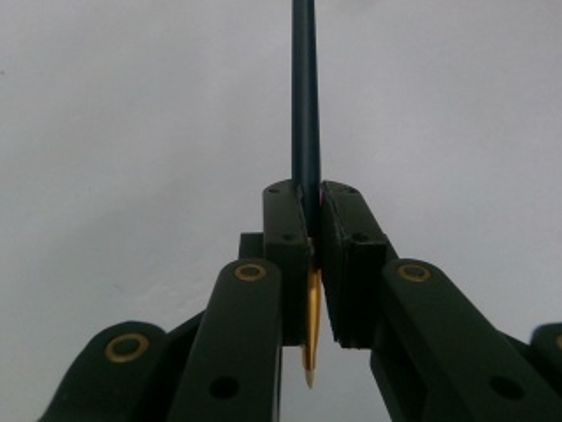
Input: Is the separation between the thin dark pencil near column 304, row 97 and the camera under 5 cm?
Output: No
Input: For this image, determine the depth of the white worktop near column 74, row 132. Round it.
Output: 16 cm
Input: More than 11 cm between the camera and the spot at pixel column 79, row 238?
Output: Yes
Input: Estimate the camera's range to the spot at pixel column 264, row 43. Round it.
Output: 17 cm
Input: How far away does the spot at pixel column 399, row 69 sit from the point where this was shot? Round it.
Output: 18 cm
Input: Give me the depth of the spot at pixel column 71, row 197. Round it.
Output: 15 cm
